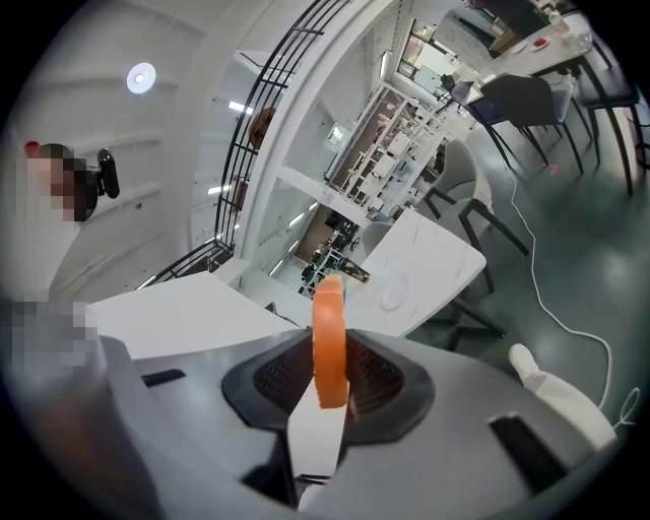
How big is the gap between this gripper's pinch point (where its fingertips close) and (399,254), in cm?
67.1

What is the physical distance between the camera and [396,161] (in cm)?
207.6

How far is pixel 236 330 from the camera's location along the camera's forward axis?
3.564ft

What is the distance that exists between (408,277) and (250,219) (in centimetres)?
330.0

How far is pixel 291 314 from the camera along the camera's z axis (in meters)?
4.399

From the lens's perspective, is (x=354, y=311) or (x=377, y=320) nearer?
(x=377, y=320)

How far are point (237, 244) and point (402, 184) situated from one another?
3757mm

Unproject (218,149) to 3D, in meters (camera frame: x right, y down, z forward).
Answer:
(-2.640, -2.572, 2.763)

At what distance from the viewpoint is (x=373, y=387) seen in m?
0.072

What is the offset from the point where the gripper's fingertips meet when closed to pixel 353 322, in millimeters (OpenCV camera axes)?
(132, 276, 619)

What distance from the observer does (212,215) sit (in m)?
3.709

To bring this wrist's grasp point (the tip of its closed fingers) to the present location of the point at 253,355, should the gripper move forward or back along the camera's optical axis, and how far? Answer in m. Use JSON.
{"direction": "back", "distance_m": 0.043}

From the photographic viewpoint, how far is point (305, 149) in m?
3.079

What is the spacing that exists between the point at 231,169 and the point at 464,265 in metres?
3.986

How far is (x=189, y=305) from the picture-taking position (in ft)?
3.297

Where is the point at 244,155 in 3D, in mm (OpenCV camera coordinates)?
(-1717, -2051, 2550)

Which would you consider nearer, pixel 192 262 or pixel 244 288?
pixel 192 262

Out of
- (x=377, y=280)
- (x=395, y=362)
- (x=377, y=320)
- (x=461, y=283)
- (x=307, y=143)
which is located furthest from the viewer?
(x=307, y=143)

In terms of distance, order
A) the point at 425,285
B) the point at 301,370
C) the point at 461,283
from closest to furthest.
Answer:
the point at 301,370 → the point at 461,283 → the point at 425,285

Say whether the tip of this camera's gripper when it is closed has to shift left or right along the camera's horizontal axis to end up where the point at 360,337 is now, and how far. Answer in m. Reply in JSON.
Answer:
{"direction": "right", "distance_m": 0.027}

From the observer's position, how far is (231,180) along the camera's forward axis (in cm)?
281.8

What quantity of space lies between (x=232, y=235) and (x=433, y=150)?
4672 millimetres

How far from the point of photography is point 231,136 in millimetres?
2803

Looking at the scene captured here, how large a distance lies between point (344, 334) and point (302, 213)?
5.773 m

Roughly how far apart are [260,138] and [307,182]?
1.515 m

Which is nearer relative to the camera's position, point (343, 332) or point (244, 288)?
point (343, 332)

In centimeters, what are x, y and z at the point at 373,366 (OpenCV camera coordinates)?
(2.5, 6.2, 7.4)
